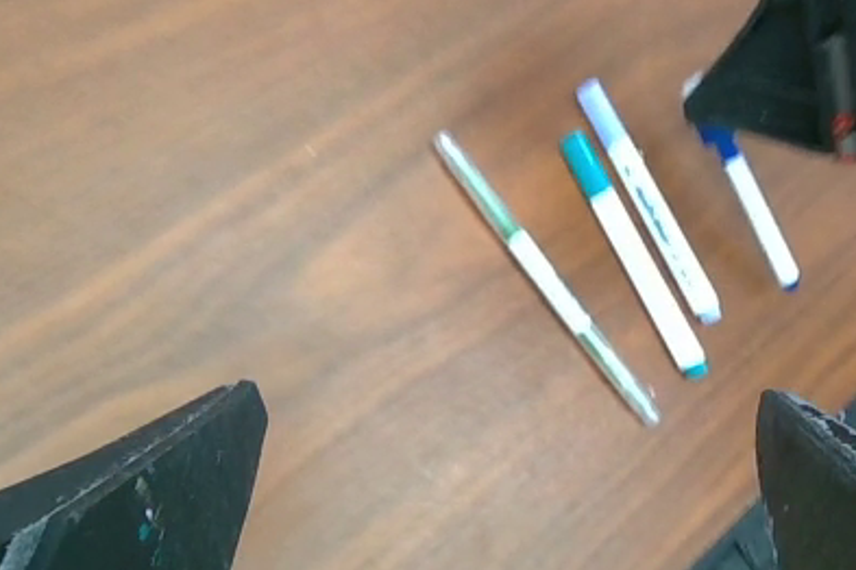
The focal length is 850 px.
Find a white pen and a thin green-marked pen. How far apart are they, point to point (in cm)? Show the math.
White pen: pixel (695, 288), depth ≈ 39.2 cm
Thin green-marked pen: pixel (467, 175), depth ≈ 36.0 cm
Offset in the image plane ≈ 11.3 cm
Depth offset = 39.2 - 36.0 = 3.2 cm
Distance = √(offset in the image plane² + depth offset²) = √(11.3² + 3.2²) = 11.7 cm
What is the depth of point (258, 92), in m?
0.335
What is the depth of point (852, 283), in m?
0.445
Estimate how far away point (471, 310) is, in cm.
35.2
